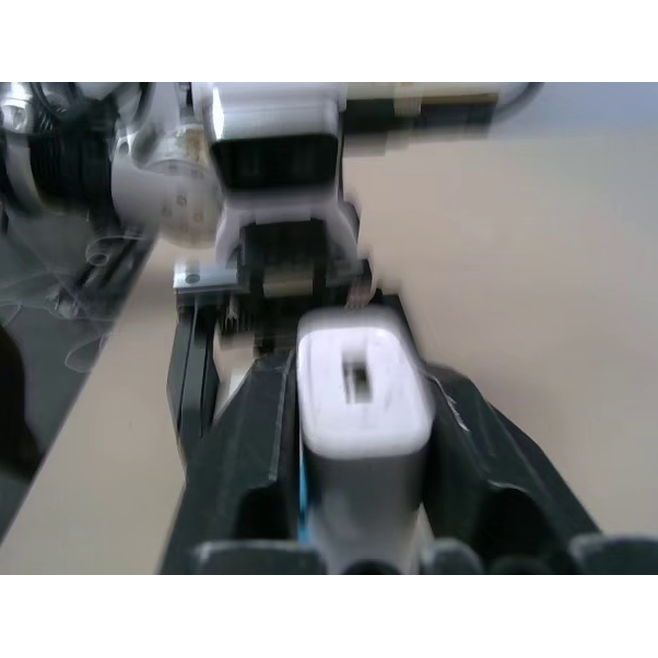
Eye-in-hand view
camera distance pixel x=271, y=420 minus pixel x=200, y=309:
-87 millimetres
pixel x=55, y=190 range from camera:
235 millimetres
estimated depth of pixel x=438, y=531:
70 millimetres
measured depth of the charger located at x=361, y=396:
74 millimetres
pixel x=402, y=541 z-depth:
80 millimetres
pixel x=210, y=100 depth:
120 millimetres
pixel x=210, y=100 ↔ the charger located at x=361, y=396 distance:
97 millimetres
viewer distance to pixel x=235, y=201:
151 millimetres
